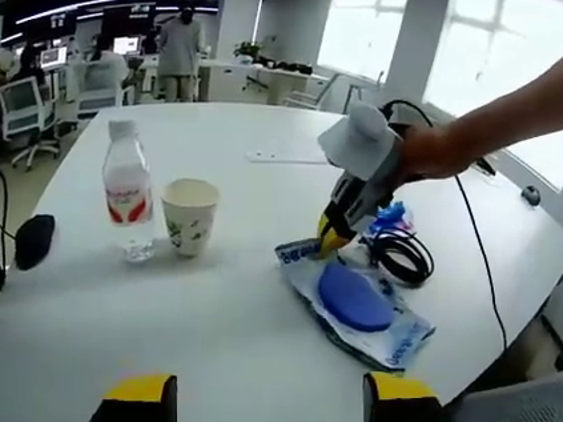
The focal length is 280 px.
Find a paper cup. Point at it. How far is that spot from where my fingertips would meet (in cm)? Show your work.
Where the fingertips would meet: at (265, 361), depth ≈ 12.4 cm
Paper cup: at (196, 214), depth ≈ 30.2 cm
Ahead = object depth - fingertip depth = 30.2 - 12.4 = 17.8 cm
Right of the fingertips ≈ -8.0 cm
Down from the fingertips ≈ -9.3 cm
Distance = sqrt(ahead^2 + right^2 + down^2) = sqrt(17.8^2 + (-8.0)^2 + (-9.3)^2) = 21.6 cm
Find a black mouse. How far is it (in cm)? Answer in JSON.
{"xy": [32, 240], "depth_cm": 28.8}
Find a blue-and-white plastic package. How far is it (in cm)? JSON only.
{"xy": [390, 348], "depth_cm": 28.8}
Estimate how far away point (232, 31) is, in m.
4.351
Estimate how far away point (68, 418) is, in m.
0.172
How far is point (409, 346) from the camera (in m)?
0.289
